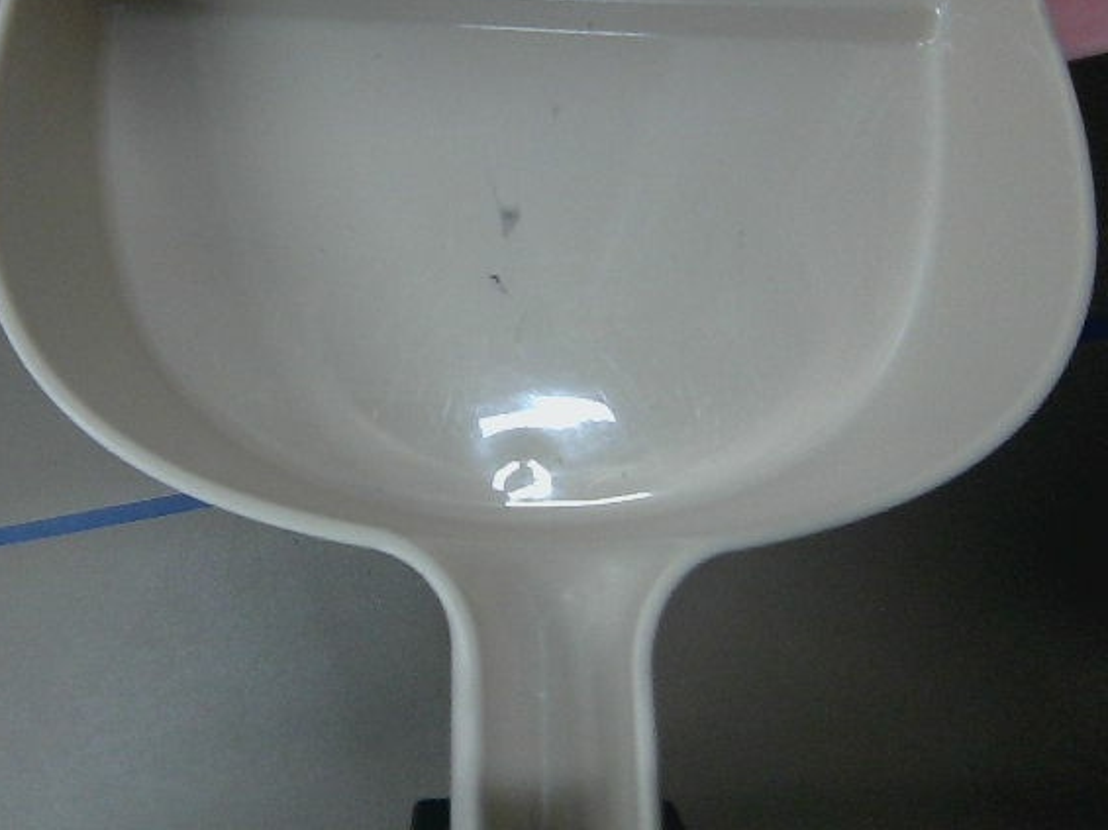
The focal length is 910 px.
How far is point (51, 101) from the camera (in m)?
0.214
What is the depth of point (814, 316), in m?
0.221
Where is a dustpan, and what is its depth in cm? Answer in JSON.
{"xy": [552, 281], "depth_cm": 22.3}
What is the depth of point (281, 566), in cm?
46.4
